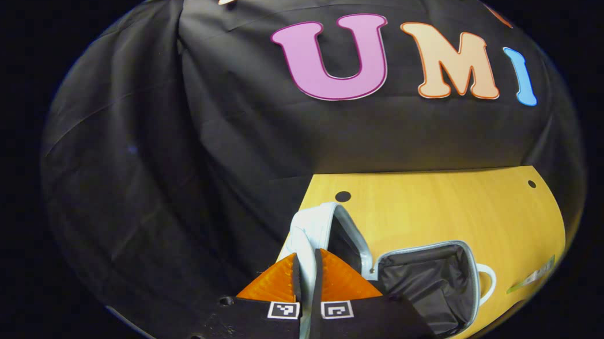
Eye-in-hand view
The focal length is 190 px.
Say how far the suitcase at (431, 286) is from the table at (460, 205).
a: 143cm
b: 66cm
c: 310cm
d: 30cm
Answer: d: 30cm
Which sits in front relative to the camera, pixel (255, 309) or the table at (460, 205)?
a: the table at (460, 205)
b: pixel (255, 309)
Answer: b: pixel (255, 309)
What's the camera's distance to pixel (261, 122)?
a: 35cm
b: 60cm
Answer: b: 60cm
How far is pixel (255, 309) to pixel (190, 177)?
a: 36cm
b: 64cm
c: 113cm
d: 20cm
Answer: b: 64cm
Can you see whether the suitcase at (431, 286) or pixel (219, 198) is farther from the camera?
a: pixel (219, 198)
b: the suitcase at (431, 286)
Answer: a: pixel (219, 198)
Depth reading at pixel (203, 53)?
a: 70cm
b: 44cm
c: 18cm
d: 28cm
Answer: b: 44cm
